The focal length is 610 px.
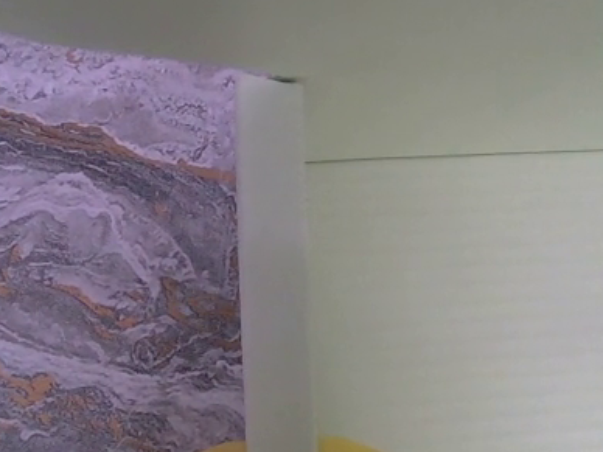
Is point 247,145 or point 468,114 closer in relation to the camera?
point 247,145

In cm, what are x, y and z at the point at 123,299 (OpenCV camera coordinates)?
(-3.3, 1.4, 11.2)

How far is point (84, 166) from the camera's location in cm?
11.7

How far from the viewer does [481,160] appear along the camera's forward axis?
122mm

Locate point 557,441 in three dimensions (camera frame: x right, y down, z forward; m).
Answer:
(0.048, 0.040, 0.114)

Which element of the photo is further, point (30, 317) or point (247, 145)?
point (30, 317)

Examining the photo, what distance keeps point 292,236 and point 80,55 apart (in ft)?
0.24

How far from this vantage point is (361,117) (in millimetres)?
98

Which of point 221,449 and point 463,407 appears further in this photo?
point 463,407

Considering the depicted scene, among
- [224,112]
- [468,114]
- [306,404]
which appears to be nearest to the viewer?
[306,404]

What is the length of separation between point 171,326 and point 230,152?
0.04 metres

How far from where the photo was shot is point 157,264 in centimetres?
11.5

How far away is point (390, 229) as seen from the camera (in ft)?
0.39

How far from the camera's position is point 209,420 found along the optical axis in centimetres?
11.0

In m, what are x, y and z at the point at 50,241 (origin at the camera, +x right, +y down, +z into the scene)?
(-0.047, 0.003, 0.113)

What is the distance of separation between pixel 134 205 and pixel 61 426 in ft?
0.14

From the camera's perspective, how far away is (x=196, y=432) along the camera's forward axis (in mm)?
109

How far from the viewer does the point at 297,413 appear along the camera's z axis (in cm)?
7.2

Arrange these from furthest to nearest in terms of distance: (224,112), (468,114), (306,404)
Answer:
(224,112) > (468,114) > (306,404)

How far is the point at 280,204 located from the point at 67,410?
61 mm

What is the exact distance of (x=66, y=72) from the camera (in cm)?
12.0
